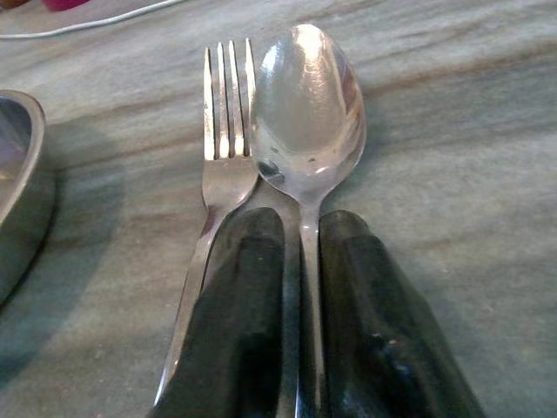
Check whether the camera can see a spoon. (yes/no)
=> yes
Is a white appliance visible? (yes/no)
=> no
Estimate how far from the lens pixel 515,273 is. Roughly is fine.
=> 80mm
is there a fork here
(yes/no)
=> yes
